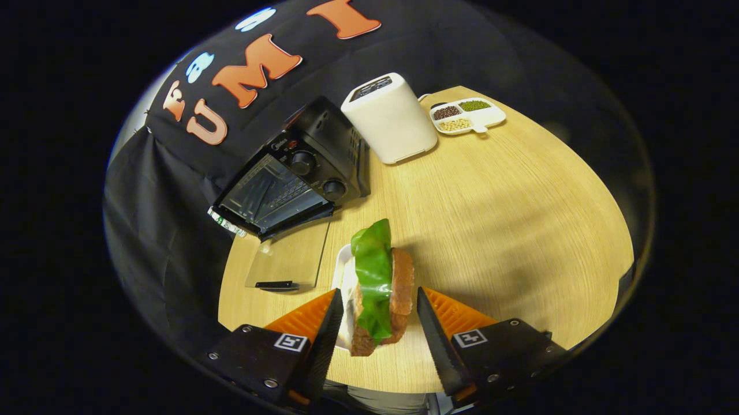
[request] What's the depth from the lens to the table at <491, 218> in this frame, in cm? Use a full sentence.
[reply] Looking through the camera, the table at <491, 218> is about 20.7 centimetres away.
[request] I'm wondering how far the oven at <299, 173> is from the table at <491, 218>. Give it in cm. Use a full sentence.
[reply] Going straight from the table at <491, 218> to the oven at <299, 173> covers 26.7 centimetres.
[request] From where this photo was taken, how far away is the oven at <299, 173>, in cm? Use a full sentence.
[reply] The range from the camera to the oven at <299, 173> is 24.9 centimetres.
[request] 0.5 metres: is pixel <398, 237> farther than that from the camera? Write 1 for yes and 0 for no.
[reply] 0
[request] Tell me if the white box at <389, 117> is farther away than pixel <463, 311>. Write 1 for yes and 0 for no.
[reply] 1
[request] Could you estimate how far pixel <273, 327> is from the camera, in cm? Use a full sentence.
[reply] The distance between the lens and pixel <273, 327> is 7.8 centimetres.
